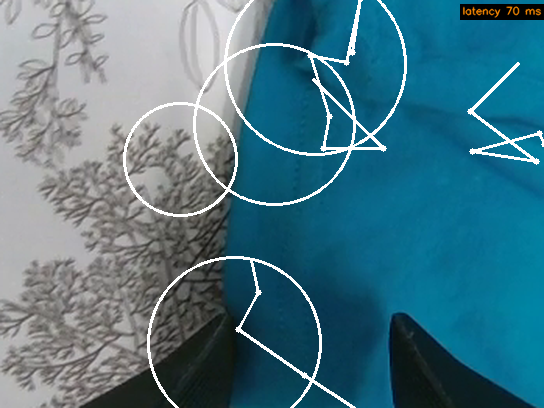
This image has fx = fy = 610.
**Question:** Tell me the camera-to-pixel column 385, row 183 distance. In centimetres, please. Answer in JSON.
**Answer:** {"value_cm": 15.0}

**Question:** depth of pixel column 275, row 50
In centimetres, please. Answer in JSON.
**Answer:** {"value_cm": 14.4}

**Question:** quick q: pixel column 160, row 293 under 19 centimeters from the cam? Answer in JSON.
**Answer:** {"value": true}

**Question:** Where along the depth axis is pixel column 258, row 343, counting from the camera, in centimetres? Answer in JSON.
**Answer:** {"value_cm": 14.8}

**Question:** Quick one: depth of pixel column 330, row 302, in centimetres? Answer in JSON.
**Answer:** {"value_cm": 15.0}

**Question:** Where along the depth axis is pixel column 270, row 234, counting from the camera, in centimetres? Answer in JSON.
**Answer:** {"value_cm": 14.7}

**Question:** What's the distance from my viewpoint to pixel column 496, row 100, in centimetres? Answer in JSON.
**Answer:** {"value_cm": 14.2}

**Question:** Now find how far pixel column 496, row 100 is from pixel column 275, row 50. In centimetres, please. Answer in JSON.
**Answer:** {"value_cm": 5.3}

